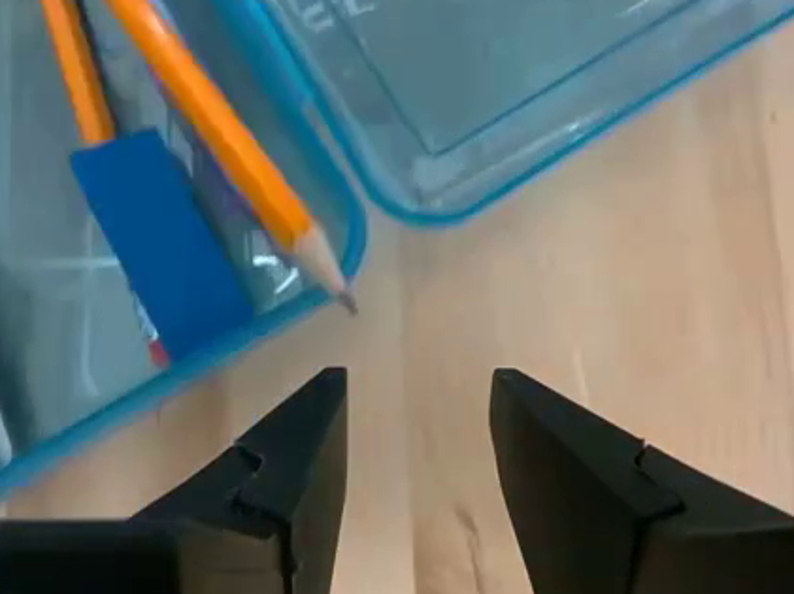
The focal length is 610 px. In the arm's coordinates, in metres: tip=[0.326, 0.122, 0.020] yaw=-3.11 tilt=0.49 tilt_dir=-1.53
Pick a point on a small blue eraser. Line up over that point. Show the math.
Small blue eraser: pixel (155, 244)
Spot straight below the gripper: (413, 385)
Error right in the image: about -0.055 m
Error up in the image: about 0.030 m
Image right, in the arm's axes = (cos(yaw), sin(yaw)) = (cos(-3.11), sin(-3.11)) = (-1.000, -0.032)
Image up, in the arm's axes = (-sin(yaw), cos(yaw)) = (0.032, -1.000)
Move = error right * image right + error up * image up = -0.055 * (-1.000, -0.032) + 0.030 * (0.032, -1.000) = (0.056, -0.028) m
New position = tip + move = (0.326, 0.122) + (0.056, -0.028) = (0.382, 0.094) m
Length of the move = sqrt(0.056^2 + (-0.028)^2) = 0.063 m
Lined up before the move (within 0.02 m)? 0.063 >= 0.02, so no
